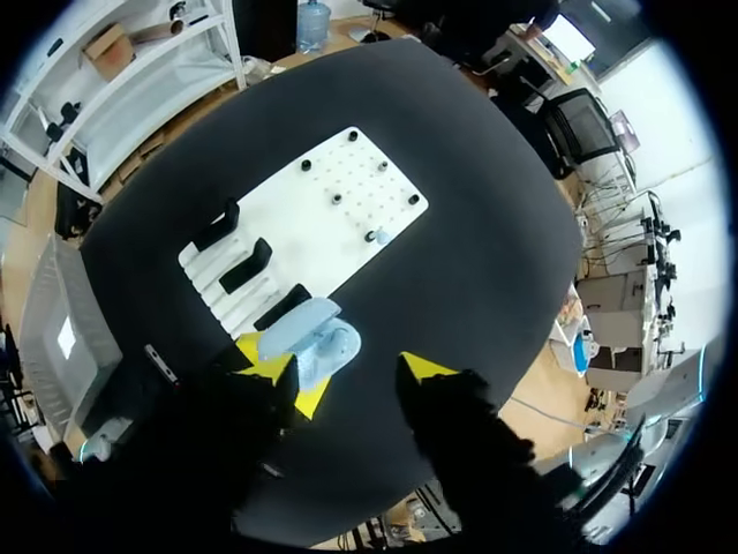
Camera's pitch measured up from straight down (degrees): 15°
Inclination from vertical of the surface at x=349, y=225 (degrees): 89°
